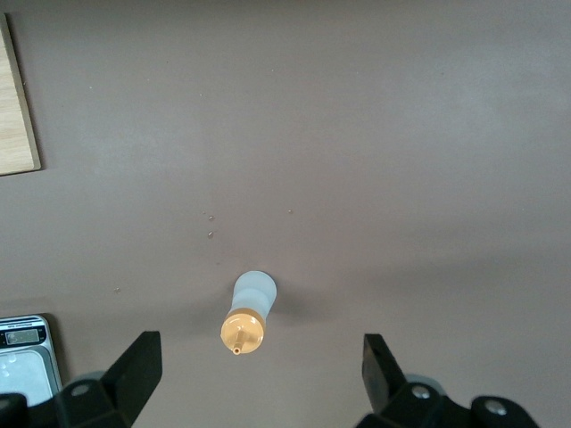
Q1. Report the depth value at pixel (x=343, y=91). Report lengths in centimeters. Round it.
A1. 54 cm

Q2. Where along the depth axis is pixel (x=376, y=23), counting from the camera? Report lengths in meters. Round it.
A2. 0.52 m

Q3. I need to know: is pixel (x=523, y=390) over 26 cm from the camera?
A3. yes

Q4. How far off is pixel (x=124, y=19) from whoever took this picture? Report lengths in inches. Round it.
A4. 21 in

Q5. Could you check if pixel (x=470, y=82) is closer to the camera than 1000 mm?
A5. yes

